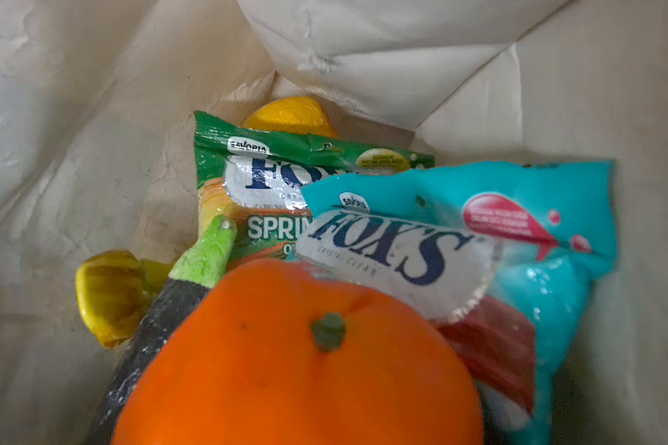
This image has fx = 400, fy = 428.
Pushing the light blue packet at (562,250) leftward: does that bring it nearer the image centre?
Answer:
yes
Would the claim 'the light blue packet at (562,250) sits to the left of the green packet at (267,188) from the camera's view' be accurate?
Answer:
no
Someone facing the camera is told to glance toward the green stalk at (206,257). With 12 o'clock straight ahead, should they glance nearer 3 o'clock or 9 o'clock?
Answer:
3 o'clock
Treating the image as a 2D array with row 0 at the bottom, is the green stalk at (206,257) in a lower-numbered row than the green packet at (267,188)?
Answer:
yes
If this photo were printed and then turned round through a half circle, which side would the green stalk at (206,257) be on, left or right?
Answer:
right
